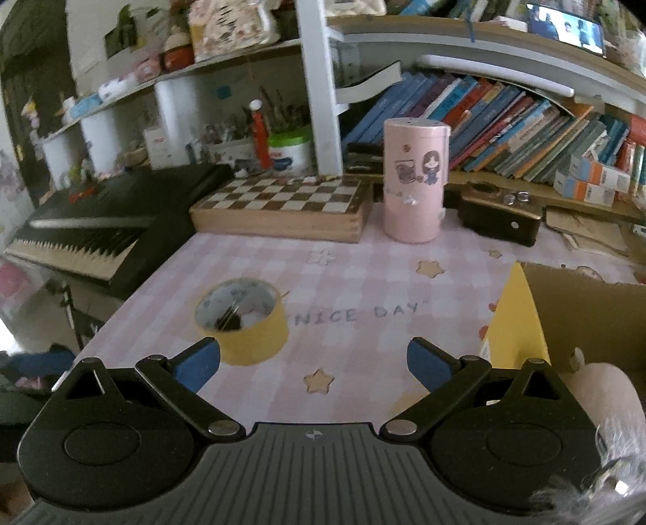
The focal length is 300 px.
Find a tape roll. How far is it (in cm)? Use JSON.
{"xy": [256, 299], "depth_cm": 30.8}
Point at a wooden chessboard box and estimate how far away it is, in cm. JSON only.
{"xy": [333, 210], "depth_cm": 41.3}
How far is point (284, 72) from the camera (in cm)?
68.7
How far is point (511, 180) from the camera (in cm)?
48.4
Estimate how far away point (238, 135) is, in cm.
71.3
